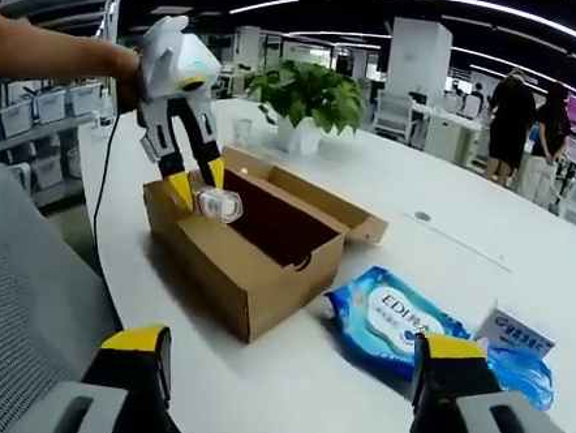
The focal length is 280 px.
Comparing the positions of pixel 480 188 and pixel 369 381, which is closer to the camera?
pixel 369 381

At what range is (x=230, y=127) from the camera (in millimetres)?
1123

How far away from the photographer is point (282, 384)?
251 mm

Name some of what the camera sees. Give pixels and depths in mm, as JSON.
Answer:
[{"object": "potted plant", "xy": [312, 97], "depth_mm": 732}, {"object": "white pump bottle", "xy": [220, 206], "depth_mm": 266}, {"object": "small blue-and-white carton", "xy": [512, 330], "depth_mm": 247}, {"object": "open brown shoe box", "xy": [240, 266], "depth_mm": 398}]

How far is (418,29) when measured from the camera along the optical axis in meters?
4.056

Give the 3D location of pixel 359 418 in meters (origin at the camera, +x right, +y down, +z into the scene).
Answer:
(0.070, 0.205, 0.217)

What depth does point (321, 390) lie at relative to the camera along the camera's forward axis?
24.6 centimetres

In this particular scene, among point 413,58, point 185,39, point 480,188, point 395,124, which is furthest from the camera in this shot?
point 413,58

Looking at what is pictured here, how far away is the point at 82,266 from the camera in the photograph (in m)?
0.300

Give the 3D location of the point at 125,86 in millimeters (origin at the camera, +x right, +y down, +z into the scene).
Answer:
(-176, -137, 235)

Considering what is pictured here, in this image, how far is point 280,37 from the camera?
547.4 centimetres

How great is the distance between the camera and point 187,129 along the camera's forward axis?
29.4 cm

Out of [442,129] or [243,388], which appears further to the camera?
[442,129]

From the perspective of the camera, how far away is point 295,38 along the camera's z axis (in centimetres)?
544.7

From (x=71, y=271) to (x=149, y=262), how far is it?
137 mm

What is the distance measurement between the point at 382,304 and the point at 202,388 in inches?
9.00

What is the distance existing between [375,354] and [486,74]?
7032mm

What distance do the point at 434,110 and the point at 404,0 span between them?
8.334 ft
